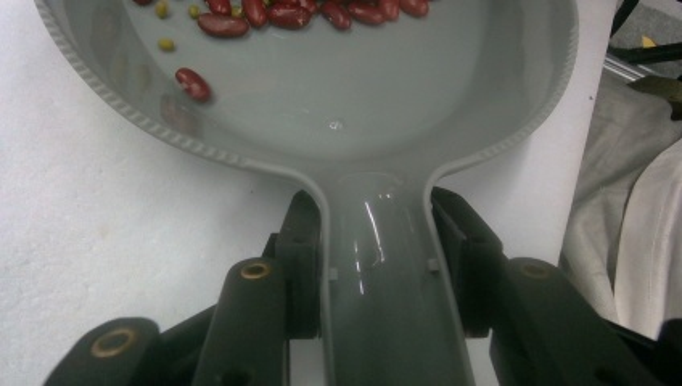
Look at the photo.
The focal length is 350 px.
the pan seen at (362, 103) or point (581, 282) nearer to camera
the pan seen at (362, 103)
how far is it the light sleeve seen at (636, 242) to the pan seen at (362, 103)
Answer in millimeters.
I'd say 214 millimetres.
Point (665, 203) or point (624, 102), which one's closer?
Should be point (665, 203).
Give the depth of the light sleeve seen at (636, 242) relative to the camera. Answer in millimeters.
That's 218 millimetres.
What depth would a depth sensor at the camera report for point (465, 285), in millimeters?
Close to 73 millimetres.
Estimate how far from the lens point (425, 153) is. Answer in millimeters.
It's roughly 104 millimetres from the lens.
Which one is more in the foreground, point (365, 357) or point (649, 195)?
The closer one is point (365, 357).
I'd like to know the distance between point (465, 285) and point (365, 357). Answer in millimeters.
approx 25 millimetres
